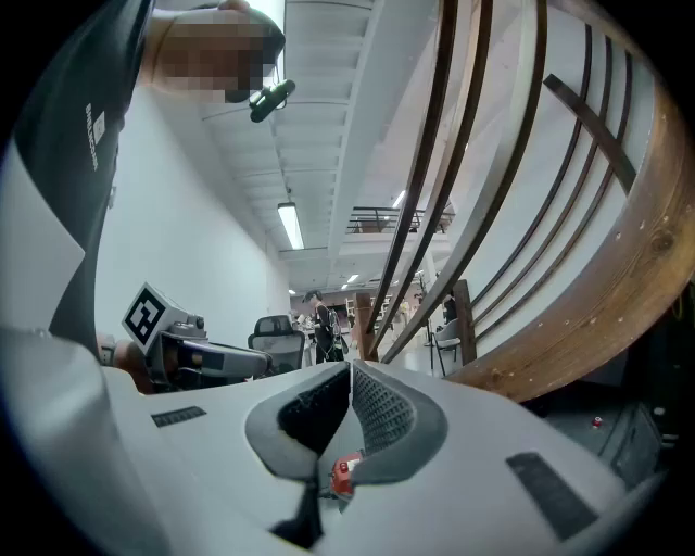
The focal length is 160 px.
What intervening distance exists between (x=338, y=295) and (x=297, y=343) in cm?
394.0

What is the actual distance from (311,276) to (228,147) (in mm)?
3579

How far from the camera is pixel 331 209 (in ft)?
7.900

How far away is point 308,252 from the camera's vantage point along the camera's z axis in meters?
3.713

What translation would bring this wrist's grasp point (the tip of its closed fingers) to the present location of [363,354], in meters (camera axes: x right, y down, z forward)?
(0.147, 0.723, 1.463)

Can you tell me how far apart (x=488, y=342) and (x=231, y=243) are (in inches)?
126.58

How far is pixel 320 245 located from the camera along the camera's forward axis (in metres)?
3.679

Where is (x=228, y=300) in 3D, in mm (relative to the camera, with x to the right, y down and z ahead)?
(-1229, 225, 1440)

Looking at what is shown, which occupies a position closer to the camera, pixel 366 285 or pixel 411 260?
pixel 411 260

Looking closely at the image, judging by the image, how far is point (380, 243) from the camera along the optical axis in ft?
13.192

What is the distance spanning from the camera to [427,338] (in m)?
3.939

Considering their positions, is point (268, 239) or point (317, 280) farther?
point (317, 280)

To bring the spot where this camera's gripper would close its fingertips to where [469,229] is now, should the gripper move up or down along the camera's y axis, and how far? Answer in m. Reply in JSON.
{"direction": "up", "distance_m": 0.193}

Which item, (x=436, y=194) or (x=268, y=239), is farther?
(x=268, y=239)

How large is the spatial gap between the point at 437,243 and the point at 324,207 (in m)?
3.510

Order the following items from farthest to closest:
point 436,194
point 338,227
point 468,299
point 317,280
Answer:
point 317,280, point 338,227, point 468,299, point 436,194

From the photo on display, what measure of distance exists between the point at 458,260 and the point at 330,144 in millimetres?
1618

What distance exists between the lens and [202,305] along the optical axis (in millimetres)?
1039

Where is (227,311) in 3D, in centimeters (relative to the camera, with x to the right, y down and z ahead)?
(-121.5, 32.9, 139.7)

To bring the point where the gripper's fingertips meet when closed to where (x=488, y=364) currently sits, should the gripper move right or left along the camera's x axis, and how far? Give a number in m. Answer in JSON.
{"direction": "right", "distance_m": 0.482}

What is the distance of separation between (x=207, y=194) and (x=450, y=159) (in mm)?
1708

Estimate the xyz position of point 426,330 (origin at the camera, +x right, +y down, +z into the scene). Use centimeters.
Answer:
(206.6, 141.4, 405.9)

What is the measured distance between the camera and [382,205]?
164.66 inches

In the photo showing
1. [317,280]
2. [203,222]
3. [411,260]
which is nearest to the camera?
[411,260]

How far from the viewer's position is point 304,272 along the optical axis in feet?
14.409

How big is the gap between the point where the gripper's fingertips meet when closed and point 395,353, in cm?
106.2

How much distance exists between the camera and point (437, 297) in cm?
57.4
